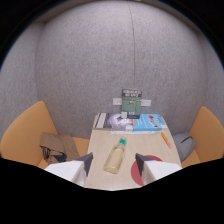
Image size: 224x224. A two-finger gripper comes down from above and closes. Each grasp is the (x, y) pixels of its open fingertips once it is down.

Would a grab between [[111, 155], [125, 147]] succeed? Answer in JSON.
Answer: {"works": false, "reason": "too_narrow"}

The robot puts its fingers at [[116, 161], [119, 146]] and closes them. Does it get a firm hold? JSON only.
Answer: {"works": false, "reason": "too_narrow"}

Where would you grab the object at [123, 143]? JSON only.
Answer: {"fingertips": [[109, 150], [127, 156]]}

